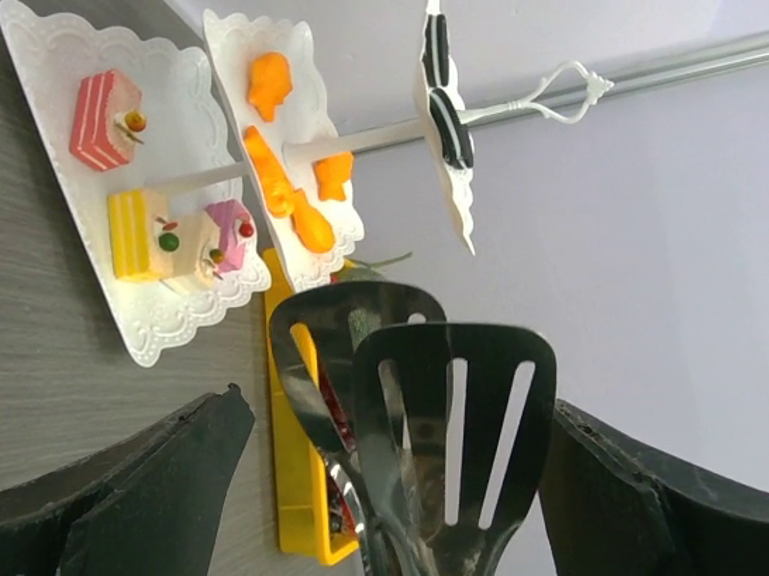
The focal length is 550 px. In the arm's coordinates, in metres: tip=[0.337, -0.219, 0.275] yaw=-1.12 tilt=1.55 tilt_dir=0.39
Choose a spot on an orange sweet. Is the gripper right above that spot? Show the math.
Orange sweet: pixel (269, 71)
Where the gripper would land: left of the image
Error right in the image ≈ 0.045 m
Error up in the image ≈ 0.315 m
Image right, in the arm's axes = (cos(yaw), sin(yaw)) = (cos(-1.12), sin(-1.12)) = (0.436, -0.900)
Image up, in the arm's axes = (-sin(yaw), cos(yaw)) = (0.900, 0.436)
Move = error right × image right + error up × image up = 0.045 × (0.436, -0.900) + 0.315 × (0.900, 0.436) = (0.303, 0.097) m
Target = tip + move = (0.337, -0.219) + (0.303, 0.097) = (0.640, -0.122) m
Length of the move = √(0.303² + 0.097²) = 0.318 m
Lined up (within 0.02 m)? 0.318 ≥ 0.02, so no
